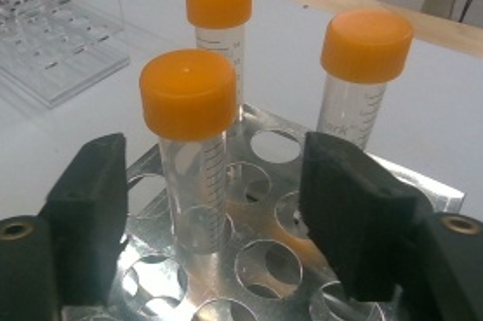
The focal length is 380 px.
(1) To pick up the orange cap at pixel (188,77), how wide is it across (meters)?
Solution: 0.020
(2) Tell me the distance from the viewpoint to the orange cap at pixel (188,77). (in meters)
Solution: 0.079
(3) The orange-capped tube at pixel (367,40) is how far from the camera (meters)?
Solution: 0.093
